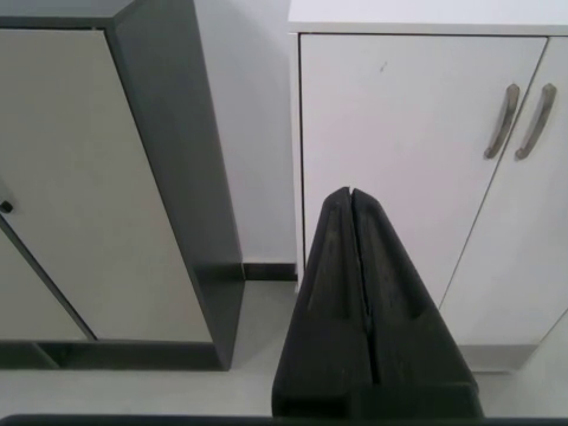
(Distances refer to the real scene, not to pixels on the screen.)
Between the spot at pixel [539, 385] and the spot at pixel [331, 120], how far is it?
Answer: About 81.7 cm
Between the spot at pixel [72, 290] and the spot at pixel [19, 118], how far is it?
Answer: About 34.3 cm
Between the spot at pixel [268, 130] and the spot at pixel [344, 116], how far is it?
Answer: About 35.2 cm
